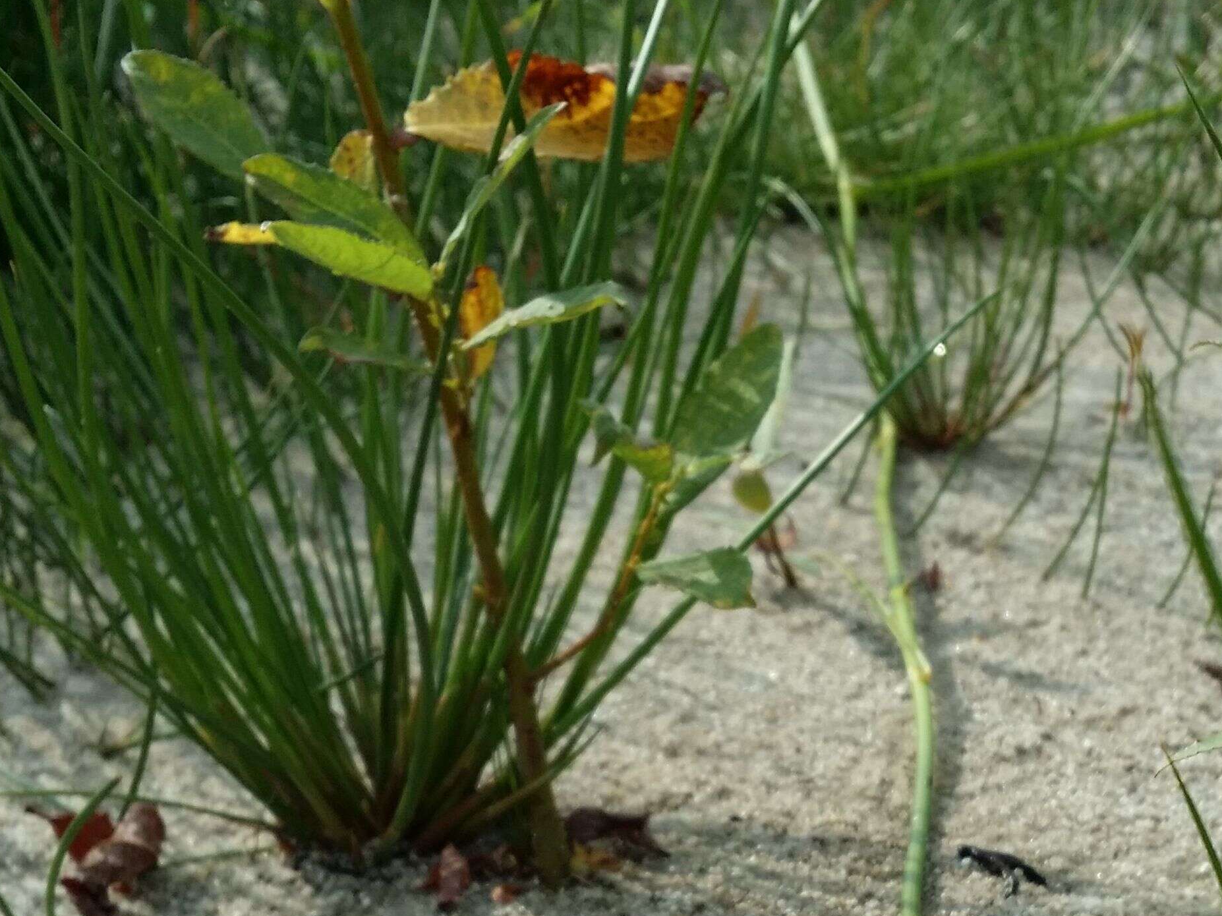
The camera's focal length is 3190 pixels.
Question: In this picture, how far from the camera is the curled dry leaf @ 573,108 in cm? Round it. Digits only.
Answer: 45

